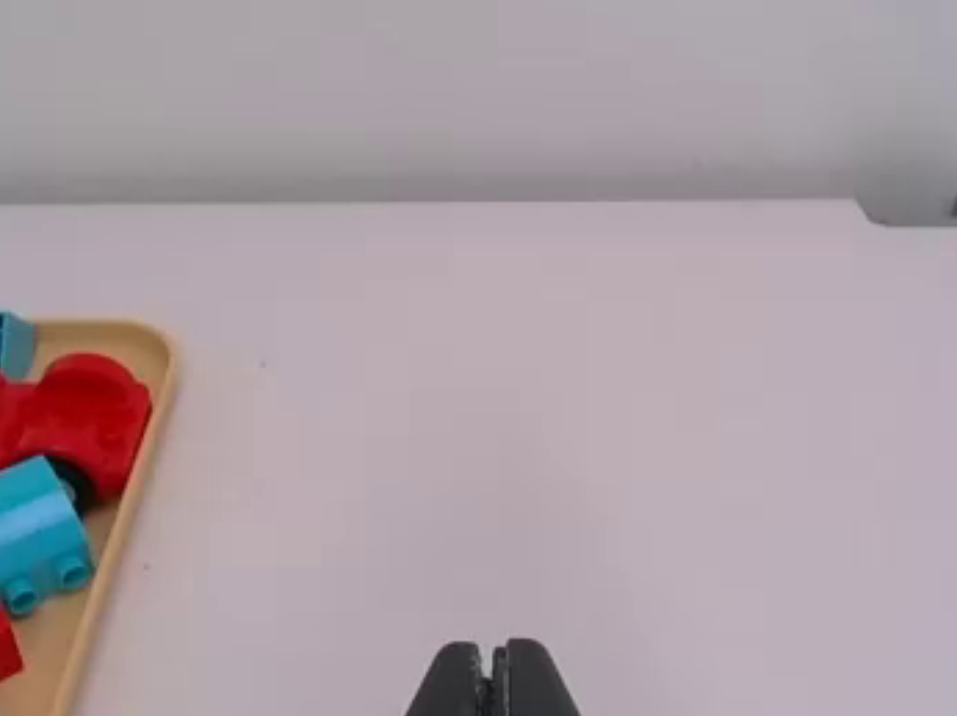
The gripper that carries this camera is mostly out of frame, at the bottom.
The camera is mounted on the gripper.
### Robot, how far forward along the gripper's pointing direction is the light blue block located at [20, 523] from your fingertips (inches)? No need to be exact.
About 8in along the axis.

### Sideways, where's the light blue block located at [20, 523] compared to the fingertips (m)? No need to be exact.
0.14m to the left or so.

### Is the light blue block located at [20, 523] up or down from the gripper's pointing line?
It's down.

